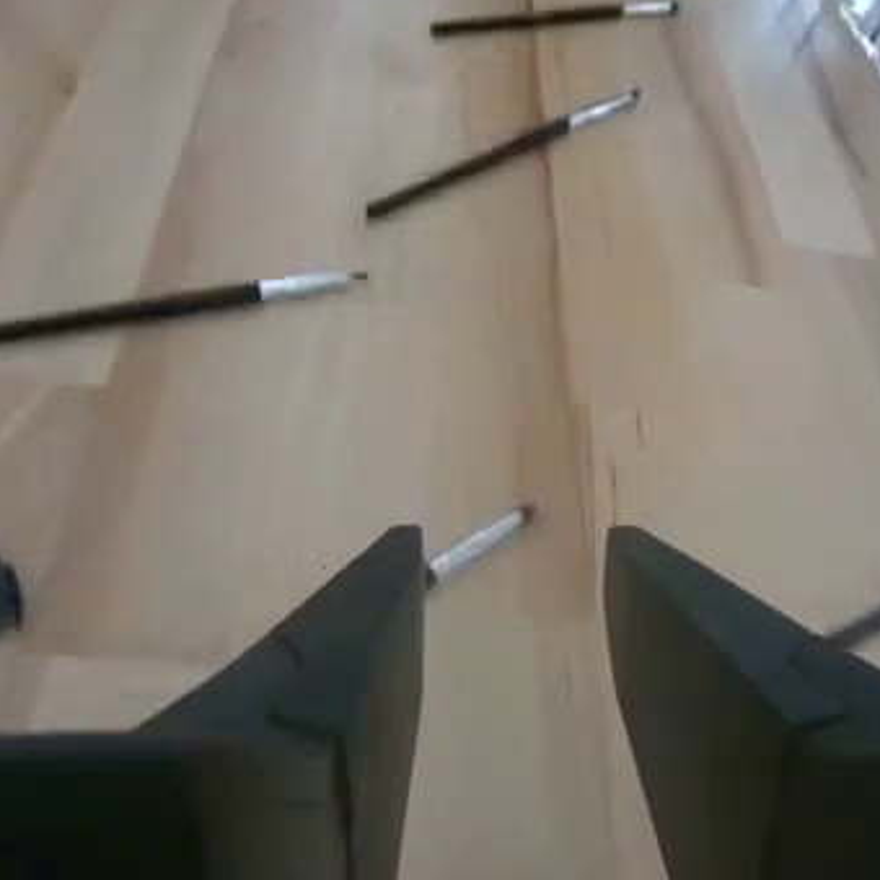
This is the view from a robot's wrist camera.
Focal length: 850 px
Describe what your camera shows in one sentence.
Several thin brushes with dark handles and silvery metal ends lie scattered on a light wooden surface, with two dark gripper fingers in the foreground.
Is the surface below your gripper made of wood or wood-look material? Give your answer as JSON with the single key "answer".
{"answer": "yes"}
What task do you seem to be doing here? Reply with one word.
Grasping
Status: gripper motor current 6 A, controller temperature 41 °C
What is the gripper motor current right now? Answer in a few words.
It's 6 A.
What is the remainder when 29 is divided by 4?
The remainder is 1.
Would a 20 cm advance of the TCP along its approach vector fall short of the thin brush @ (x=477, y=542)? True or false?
false
